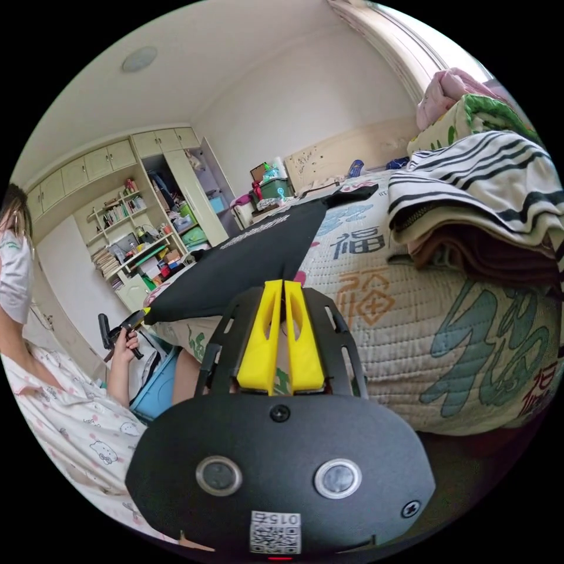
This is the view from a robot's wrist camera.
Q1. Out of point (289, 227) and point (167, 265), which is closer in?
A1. point (289, 227)

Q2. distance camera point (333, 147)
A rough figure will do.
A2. 2.3 m

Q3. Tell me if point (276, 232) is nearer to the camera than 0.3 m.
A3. no

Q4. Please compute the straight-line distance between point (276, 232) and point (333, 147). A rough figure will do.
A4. 3.1 m

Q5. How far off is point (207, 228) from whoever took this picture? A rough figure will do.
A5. 3.6 m

